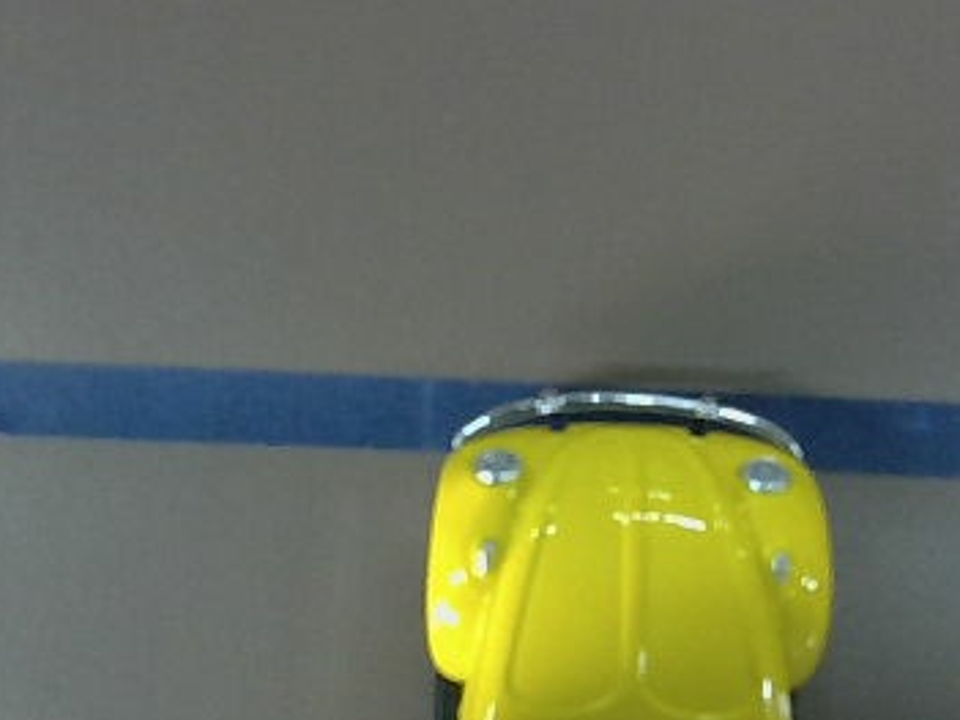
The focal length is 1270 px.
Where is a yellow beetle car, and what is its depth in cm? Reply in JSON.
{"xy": [627, 609], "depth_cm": 14.0}
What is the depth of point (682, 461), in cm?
14.7
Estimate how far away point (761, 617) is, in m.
0.141
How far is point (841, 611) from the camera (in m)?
0.173
